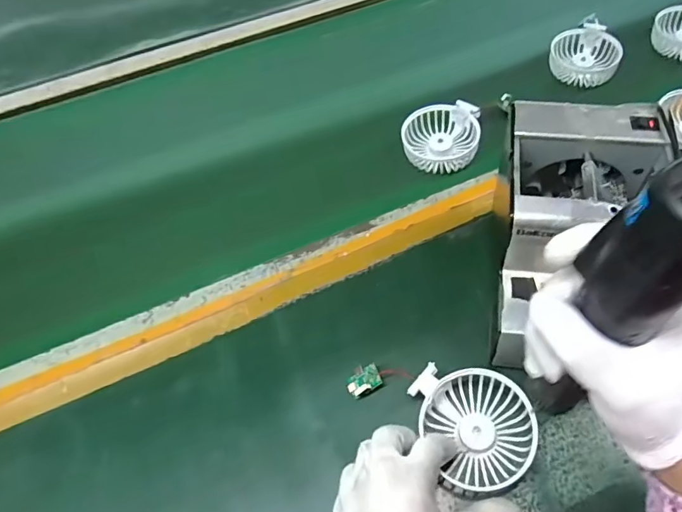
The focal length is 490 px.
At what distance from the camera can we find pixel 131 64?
74.8 cm

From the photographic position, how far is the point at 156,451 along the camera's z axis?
45.0 cm

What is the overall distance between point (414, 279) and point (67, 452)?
1.100ft

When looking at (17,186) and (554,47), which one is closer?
(554,47)

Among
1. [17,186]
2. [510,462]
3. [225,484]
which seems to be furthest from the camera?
[17,186]

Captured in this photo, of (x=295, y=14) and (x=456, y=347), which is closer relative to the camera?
(x=456, y=347)

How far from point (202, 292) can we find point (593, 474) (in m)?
0.39

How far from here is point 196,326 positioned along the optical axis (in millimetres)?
501

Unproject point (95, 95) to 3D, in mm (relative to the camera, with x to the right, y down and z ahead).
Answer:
(-335, -224, 744)

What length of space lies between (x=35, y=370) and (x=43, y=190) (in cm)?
33.5

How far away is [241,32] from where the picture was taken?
76.9cm

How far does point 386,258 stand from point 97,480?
310 mm

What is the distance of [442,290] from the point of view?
47.5 centimetres

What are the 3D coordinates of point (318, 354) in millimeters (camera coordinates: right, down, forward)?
(-17, 90, 462)

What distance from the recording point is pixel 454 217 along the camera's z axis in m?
0.51

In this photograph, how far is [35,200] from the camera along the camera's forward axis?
739mm

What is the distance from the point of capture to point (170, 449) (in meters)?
0.45

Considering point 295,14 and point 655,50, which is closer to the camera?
point 655,50

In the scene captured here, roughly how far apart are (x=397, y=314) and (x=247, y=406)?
0.514 feet

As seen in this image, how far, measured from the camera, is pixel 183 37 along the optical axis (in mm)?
760

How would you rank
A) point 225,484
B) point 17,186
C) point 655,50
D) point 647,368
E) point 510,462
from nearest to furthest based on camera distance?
point 647,368
point 510,462
point 225,484
point 655,50
point 17,186

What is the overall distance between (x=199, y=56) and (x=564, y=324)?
711mm

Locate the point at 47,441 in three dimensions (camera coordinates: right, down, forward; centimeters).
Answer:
(-24.7, 15.9, 47.0)
